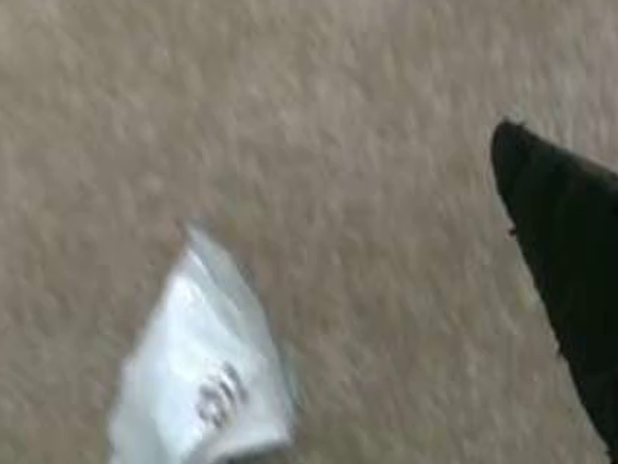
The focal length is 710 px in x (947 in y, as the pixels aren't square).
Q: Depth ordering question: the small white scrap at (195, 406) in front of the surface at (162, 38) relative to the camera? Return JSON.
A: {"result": true}
